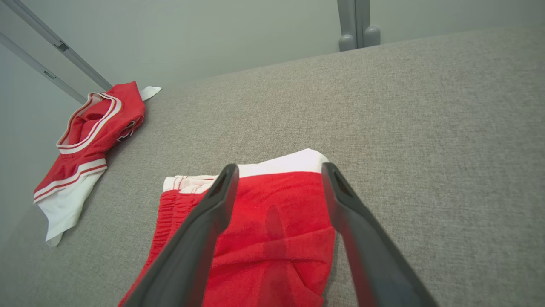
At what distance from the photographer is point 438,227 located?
5.05 inches

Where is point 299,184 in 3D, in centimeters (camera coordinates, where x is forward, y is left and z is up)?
(15.9, -2.1, -2.4)

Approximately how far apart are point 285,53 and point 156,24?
0.363 m

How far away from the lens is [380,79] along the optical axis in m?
0.219

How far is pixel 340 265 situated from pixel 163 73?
772 mm

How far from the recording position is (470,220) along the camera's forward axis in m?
0.124

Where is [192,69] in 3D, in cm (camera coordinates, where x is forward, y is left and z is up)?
(66.2, 25.3, 26.5)

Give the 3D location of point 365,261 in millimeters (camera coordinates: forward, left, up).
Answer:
(62, -28, -33)

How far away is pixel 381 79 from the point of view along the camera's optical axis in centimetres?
21.8

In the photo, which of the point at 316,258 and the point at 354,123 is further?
the point at 354,123

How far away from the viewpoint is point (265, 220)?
0.155 m

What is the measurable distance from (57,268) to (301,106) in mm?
343

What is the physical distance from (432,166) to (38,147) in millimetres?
925

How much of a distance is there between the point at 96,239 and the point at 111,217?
1.08 inches

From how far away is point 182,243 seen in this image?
0.065 meters

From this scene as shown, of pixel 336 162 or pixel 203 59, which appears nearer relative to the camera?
pixel 336 162

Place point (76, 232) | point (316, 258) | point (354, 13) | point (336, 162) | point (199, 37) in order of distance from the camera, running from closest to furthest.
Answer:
point (316, 258) → point (336, 162) → point (76, 232) → point (354, 13) → point (199, 37)

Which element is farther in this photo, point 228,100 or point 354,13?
point 354,13

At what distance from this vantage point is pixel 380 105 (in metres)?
0.196

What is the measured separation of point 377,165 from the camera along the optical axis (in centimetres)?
16.3

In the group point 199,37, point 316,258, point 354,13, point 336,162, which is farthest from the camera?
point 199,37

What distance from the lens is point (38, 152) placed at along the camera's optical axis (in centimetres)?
58.7

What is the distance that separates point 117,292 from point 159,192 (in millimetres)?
99
